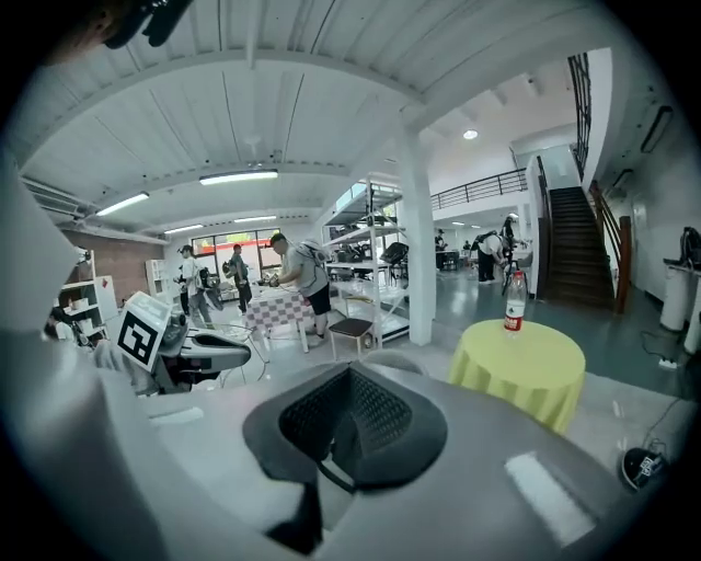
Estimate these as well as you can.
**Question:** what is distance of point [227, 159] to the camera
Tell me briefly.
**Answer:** Point [227, 159] is at a depth of 182 cm.

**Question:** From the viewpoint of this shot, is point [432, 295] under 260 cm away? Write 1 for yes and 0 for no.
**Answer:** 1

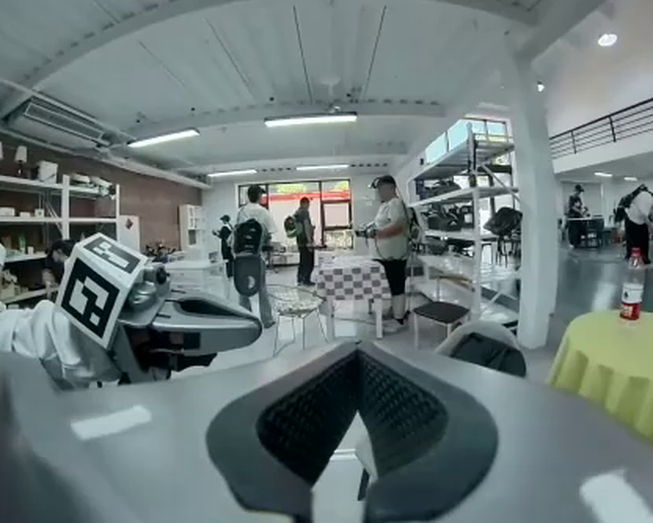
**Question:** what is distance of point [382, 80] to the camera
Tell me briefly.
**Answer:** Point [382, 80] is at a depth of 221 cm.

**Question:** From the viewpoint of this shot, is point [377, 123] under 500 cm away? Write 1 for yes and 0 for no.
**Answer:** 1

